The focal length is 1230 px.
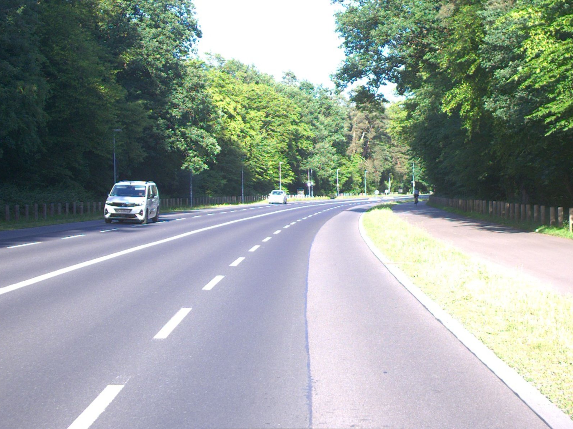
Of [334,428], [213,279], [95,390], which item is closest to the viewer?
[334,428]

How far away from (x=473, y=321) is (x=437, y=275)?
738 cm

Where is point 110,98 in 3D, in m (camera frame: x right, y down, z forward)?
(-9.74, -6.38, 68.03)

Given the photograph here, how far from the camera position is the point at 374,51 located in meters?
63.2

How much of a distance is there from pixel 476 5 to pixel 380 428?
41.4 metres

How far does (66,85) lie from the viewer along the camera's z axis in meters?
72.1

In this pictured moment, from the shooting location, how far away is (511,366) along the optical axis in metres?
10.6

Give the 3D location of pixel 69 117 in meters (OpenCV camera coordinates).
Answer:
(-12.71, -5.67, 72.12)

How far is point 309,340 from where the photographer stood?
12.2 meters

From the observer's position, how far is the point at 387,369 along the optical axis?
1036cm

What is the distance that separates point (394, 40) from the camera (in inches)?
2802

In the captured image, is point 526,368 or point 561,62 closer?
point 526,368

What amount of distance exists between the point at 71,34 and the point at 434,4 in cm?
2188

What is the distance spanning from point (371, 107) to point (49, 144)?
18.5 metres

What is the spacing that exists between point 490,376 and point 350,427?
2556 millimetres

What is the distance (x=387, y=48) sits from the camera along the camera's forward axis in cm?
6493

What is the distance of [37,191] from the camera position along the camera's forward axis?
66.2m

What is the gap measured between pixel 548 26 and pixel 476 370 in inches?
906

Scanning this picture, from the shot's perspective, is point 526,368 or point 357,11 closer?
point 526,368

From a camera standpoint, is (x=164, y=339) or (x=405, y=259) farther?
(x=405, y=259)

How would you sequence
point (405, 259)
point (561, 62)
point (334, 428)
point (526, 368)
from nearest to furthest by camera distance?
1. point (334, 428)
2. point (526, 368)
3. point (405, 259)
4. point (561, 62)

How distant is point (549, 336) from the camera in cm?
1252

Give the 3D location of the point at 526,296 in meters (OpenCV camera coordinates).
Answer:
(3.21, 1.09, 16.41)
